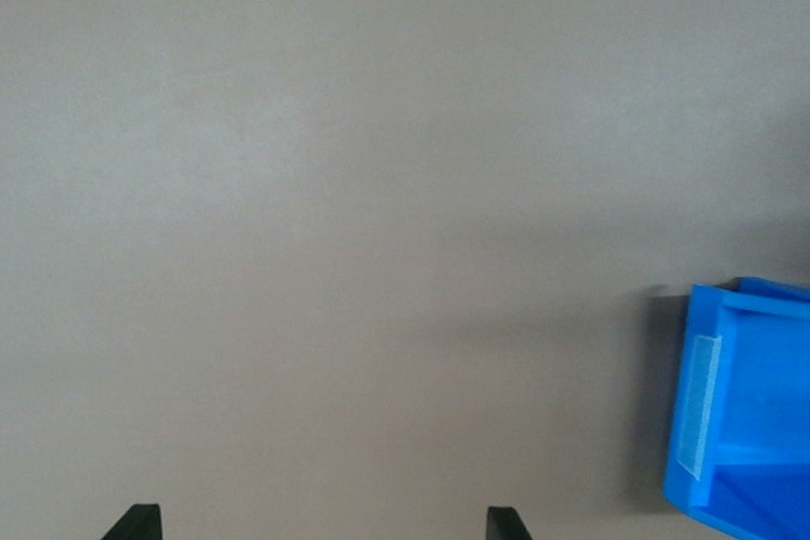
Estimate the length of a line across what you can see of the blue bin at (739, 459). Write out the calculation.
True size ≈ 24.9 cm
Edges: (736, 290), (736, 537)
Size in pixels = 537 − 290 = 247 px
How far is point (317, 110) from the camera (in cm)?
55.9
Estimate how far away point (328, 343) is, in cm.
62.1
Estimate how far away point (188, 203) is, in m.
0.590
